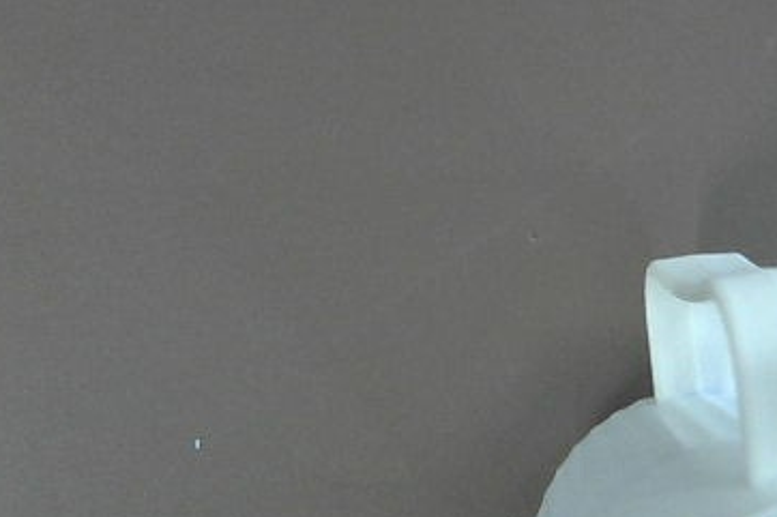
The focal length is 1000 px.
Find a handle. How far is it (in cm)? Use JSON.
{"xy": [767, 342], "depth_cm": 16.1}
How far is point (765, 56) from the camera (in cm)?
22.5
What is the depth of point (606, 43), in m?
0.23
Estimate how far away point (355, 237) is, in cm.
22.8
